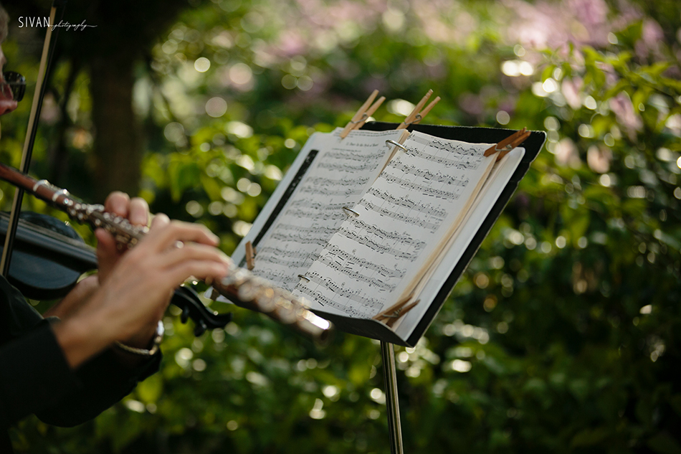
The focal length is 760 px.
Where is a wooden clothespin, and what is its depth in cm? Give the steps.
Location: (508, 143)
Endpoints: (485, 155), (530, 131)
Size in pixels = √((530 - 485)² + (155 - 131)²) = 51 px
Actual size ≈ 6.3 cm
Depth = focal length × actual size / size in pixels = 760 × 6.3 / 51 = 93.9 cm
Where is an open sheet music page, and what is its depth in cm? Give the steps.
Location: (396, 227)
Endpoints: (323, 310), (472, 143)
Size in pixels = √((472 - 323)² + (310 - 143)²) = 224 px
Actual size ≈ 28.3 cm
Depth = focal length × actual size / size in pixels = 760 × 28.3 / 224 = 96.0 cm
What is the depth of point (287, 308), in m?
0.800
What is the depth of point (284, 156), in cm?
142.1
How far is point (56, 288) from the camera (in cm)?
115.3
